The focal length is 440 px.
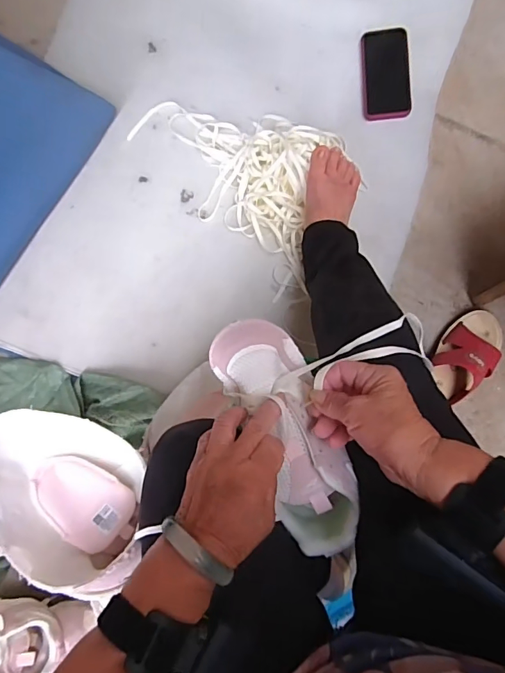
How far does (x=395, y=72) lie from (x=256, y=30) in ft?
0.97

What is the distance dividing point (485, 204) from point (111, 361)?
711 mm

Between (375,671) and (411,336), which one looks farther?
(411,336)

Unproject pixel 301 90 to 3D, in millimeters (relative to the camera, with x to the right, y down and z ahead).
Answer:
(92, -463, 828)

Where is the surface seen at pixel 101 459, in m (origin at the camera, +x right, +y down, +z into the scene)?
(-0.173, 0.141, 0.505)

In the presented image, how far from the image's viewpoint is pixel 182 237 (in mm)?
820

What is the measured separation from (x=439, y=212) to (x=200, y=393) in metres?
0.51

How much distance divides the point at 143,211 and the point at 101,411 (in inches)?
14.95

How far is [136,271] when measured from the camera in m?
0.83

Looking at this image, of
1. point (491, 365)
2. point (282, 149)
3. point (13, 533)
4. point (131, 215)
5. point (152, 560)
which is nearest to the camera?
point (152, 560)

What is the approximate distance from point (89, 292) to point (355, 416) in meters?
0.65

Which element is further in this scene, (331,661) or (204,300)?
(204,300)

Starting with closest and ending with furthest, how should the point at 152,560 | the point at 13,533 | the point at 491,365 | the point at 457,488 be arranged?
the point at 457,488, the point at 152,560, the point at 13,533, the point at 491,365

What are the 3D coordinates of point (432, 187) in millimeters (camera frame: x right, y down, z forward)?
(310, -256, 757)

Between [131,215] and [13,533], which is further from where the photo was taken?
[131,215]

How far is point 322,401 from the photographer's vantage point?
0.38 metres

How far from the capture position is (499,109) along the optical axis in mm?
786

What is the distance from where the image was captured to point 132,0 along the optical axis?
2.948 feet

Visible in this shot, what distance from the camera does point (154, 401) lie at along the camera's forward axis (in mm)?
769

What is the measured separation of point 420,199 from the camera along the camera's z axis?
764 mm

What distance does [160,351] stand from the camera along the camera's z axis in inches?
31.57

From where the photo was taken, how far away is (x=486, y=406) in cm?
72.4

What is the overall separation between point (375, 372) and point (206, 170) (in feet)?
2.01
